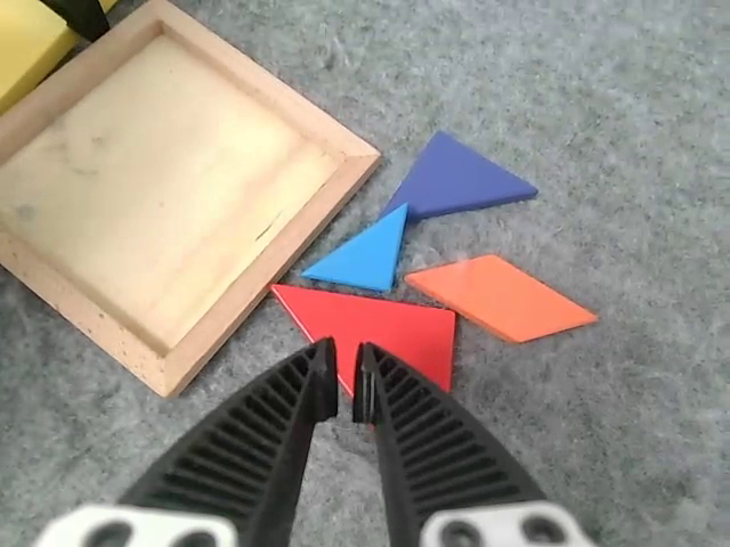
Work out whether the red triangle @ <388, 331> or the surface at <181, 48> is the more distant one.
The surface at <181, 48>, by depth.
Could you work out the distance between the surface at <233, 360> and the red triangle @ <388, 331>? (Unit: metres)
It's about 0.057m.
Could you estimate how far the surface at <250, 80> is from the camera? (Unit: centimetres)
Maybe 21.8cm.
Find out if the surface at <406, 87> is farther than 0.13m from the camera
yes
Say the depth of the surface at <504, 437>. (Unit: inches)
7.3in or so.
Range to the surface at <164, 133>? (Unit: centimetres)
I'd say 21.0cm.
